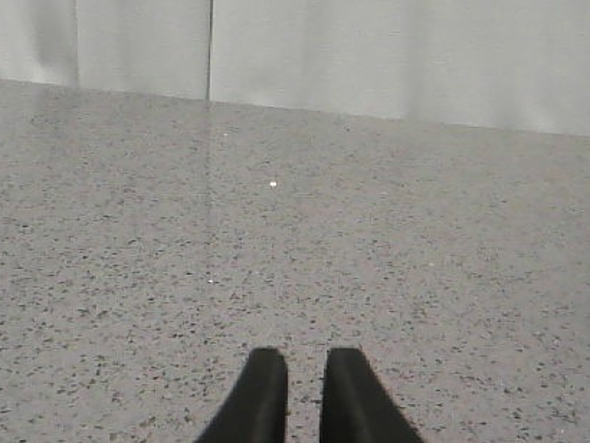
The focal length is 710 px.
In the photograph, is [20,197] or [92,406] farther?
[20,197]

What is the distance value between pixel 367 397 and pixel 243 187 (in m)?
0.36

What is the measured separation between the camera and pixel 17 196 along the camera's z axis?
0.41m

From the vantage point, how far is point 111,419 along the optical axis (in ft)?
0.81

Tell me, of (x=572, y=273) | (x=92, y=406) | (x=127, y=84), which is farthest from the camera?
(x=127, y=84)

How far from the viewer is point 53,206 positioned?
40.4cm

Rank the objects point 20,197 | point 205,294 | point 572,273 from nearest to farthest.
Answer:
point 205,294, point 572,273, point 20,197

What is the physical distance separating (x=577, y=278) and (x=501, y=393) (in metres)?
0.12

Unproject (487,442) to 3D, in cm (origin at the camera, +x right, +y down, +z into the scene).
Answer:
(6.6, 7.6, 24.7)

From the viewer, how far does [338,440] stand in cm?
9.3

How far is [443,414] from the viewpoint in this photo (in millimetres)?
259

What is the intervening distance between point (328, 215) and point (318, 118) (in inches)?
8.08

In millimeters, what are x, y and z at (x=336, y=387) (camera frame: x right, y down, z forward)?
(6, 23, 98)

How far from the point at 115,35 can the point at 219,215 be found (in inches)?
11.21

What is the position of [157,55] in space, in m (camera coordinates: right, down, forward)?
(-0.120, -0.146, 0.621)

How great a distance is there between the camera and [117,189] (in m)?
0.43

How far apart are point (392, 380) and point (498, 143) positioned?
1.153 feet

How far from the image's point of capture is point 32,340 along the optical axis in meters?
0.28

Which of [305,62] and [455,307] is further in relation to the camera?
[305,62]

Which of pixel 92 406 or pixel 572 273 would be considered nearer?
pixel 92 406

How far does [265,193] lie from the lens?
44.3cm

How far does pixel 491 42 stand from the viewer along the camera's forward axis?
0.60 metres

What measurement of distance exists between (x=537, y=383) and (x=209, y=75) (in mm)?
429
